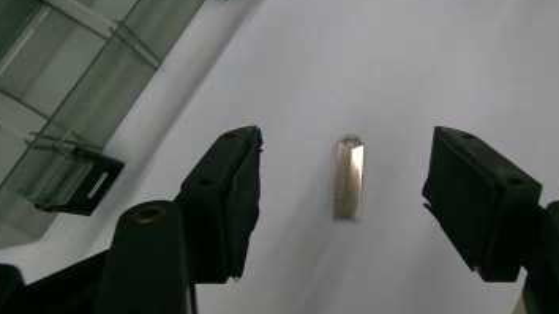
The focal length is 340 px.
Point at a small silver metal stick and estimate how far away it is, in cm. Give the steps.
Location: (348, 179)
Endpoints: (346, 218), (350, 136)
Apparent size = √((350 - 346)² + (218 - 136)²) = 82 px
Real size ≈ 3.8 cm
Distance = focal length × real size / apparent size = 340 × 3.8 / 82 = 15.8 cm
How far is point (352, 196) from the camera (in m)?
0.157
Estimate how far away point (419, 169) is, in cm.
16.4
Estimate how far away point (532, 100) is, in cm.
17.2
